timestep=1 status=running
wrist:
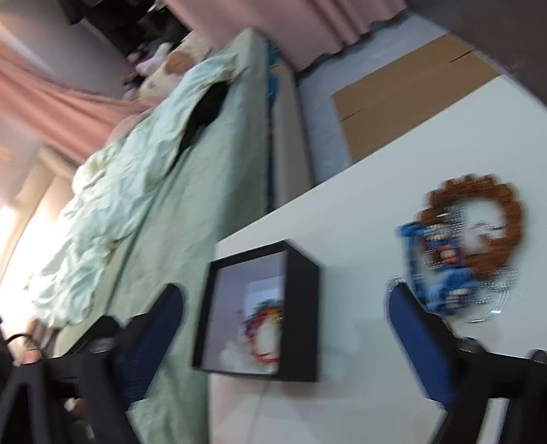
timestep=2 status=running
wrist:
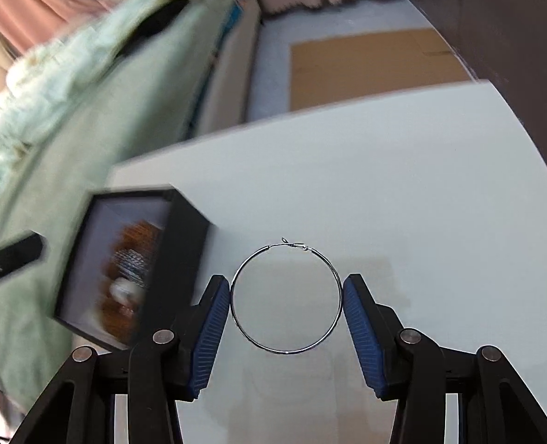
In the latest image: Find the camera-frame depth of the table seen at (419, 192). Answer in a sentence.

The table seen at (419, 192) lies at roughly 19.1 cm from the camera.

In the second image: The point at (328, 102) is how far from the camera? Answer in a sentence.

The range from the camera to the point at (328, 102) is 87.3 cm.

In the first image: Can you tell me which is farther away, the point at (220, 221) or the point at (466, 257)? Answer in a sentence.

Of the point at (220, 221) and the point at (466, 257), the more distant from the viewpoint is the point at (220, 221).

